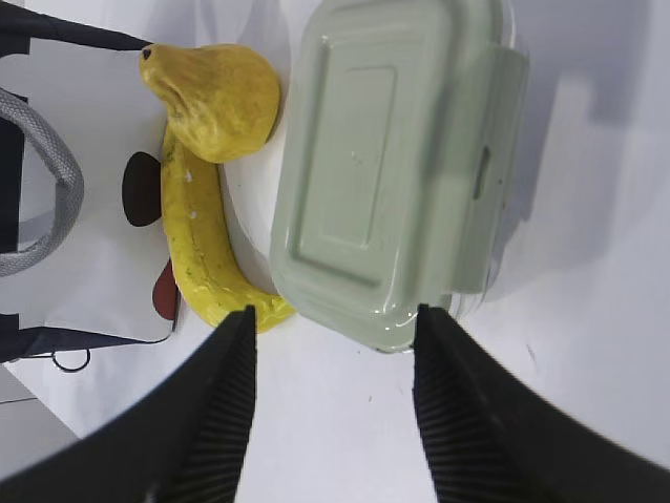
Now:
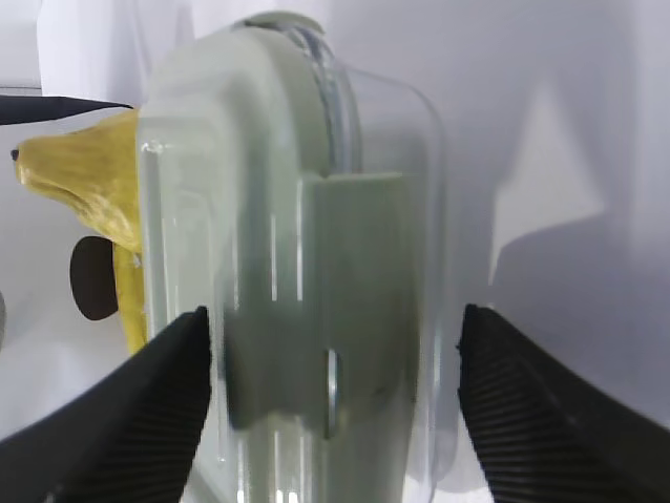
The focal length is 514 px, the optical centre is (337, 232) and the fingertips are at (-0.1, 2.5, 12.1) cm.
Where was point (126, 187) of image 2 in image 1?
[225, 99]
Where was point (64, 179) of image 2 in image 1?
[180, 82]
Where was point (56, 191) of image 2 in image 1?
[168, 91]
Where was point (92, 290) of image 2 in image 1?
[138, 201]
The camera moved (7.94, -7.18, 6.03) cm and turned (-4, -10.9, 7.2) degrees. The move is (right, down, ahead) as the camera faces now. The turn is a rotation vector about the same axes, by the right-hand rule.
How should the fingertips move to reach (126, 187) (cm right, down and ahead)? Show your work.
In image 1: (225, 99)
Lens distortion: small
With the camera's turn undone = (225, 99) rotated by (4, 10.9, -7.2) degrees = (305, 73)
Shift in x = 305 - 126 = 179 px
Pixels from centre = 305 - 337 = -32 px
Depth = (focal length * move right - pixels from centre * move ahead) / shift = (514 * 7.94 - (-32) * 6.03) / 179 = (4081.16 - (-192.96)) / 179 = 4274.12 / 179 = 23.9 cm
Right of the camera = (x - centre x) * depth / focal length = (126 - 337) * 23.9 / 514 = -9.8 cm
Down from the camera = (y - centre y) * depth / focal length = (187 - 232) * 23.9 / 514 = -2.1 cm
Offset = (right, down, depth) - fingertips = (-9.8, -2.1, 23.9) - (-0.1, 2.5, 12.1) = (-9.7, -4.6, 11.8) cm
Would the fingertips close on that exact spot? no
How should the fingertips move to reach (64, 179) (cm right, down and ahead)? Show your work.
In image 1: (180, 82)
Lens distortion: small
With the camera's turn undone = (180, 82) rotated by (4, 10.9, -7.2) degrees = (261, 64)
Shift in x = 261 - 64 = 197 px
Pixels from centre = 261 - 337 = -76 px
Depth = (focal length * move right - pixels from centre * move ahead) / shift = (514 * 7.94 - (-76) * 6.03) / 197 = (4081.16 - (-458.28)) / 197 = 4539.44 / 197 = 23.0 cm
Right of the camera = (x - centre x) * depth / focal length = (64 - 337) * 23.0 / 514 = -12.2 cm
Down from the camera = (y - centre y) * depth / focal length = (179 - 232) * 23.0 / 514 = -2.4 cm
Offset = (right, down, depth) - fingertips = (-12.2, -2.4, 23.0) - (-0.1, 2.5, 12.1) = (-12.1, -4.9, 10.9) cm
Would the fingertips close on that exact spot? no
